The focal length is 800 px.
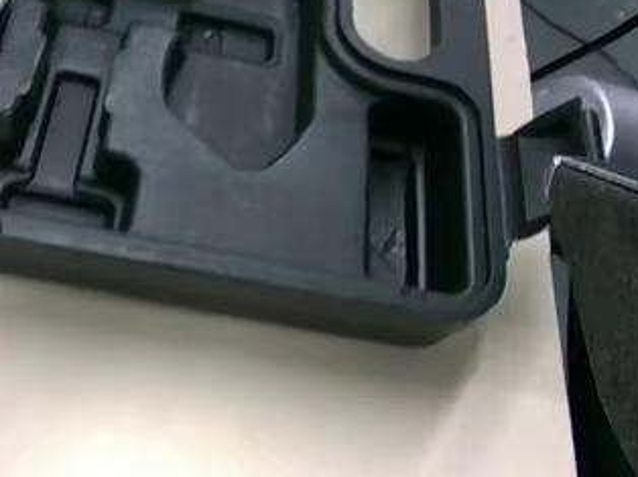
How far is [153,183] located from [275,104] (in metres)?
0.052

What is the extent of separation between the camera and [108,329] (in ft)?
0.615

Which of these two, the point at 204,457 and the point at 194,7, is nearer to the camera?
the point at 204,457

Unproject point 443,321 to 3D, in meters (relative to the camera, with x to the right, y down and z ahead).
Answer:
(0.029, 0.020, 0.194)

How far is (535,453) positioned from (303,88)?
116 mm

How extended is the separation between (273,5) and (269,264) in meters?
0.100

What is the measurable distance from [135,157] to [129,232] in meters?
0.023

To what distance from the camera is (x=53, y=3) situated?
0.739ft

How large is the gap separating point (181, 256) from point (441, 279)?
6.9 centimetres

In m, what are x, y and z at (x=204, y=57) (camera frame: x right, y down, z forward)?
(-0.034, -0.053, 0.231)

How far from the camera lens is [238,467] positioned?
177 millimetres

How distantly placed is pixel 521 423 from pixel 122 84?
5.27 inches

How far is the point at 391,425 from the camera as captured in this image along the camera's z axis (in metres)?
0.192

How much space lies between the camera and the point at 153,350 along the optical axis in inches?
7.37

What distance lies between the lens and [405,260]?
21.6cm

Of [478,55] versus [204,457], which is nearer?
[204,457]

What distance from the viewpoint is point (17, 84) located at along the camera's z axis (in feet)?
0.647

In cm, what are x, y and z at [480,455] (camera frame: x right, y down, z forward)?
(3.7, 5.1, 19.3)

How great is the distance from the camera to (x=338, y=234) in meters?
0.206

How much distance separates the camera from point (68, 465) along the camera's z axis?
16.8cm
